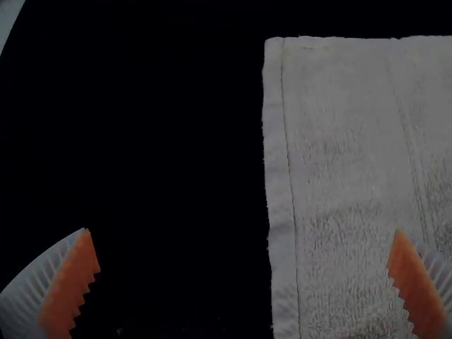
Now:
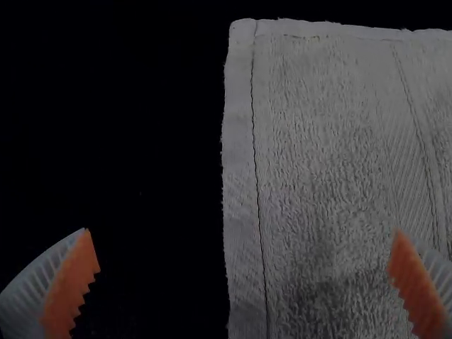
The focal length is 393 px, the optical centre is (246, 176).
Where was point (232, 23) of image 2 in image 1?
[266, 41]
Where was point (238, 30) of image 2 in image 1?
[271, 47]
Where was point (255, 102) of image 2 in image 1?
[284, 96]
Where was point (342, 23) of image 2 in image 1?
[345, 37]
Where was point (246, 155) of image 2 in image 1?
[280, 131]
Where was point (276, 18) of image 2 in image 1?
[297, 36]
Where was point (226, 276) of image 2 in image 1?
[268, 211]
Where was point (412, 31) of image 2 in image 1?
[398, 39]
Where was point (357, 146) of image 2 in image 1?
[357, 122]
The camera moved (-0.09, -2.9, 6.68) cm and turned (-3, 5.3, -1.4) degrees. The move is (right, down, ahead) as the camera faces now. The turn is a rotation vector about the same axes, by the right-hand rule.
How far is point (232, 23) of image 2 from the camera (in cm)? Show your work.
Match in image 1: (266, 41)
Lens distortion: too large to triangulate
Depth by eye ≈ 18.0 cm
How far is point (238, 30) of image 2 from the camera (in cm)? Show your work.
Match in image 1: (271, 47)
Lens distortion: too large to triangulate
Depth by eye ≈ 17.8 cm
